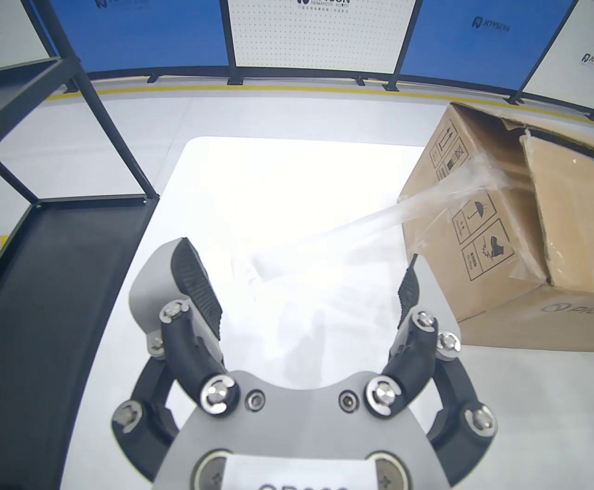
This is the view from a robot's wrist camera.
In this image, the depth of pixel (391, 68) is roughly 2040 millimeters.
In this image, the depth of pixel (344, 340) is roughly 254 millimeters.
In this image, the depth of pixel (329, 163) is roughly 432 millimeters.
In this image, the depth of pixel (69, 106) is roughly 1685 millimeters.
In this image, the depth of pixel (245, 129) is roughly 1619 millimeters.
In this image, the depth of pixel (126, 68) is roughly 1925 millimeters.
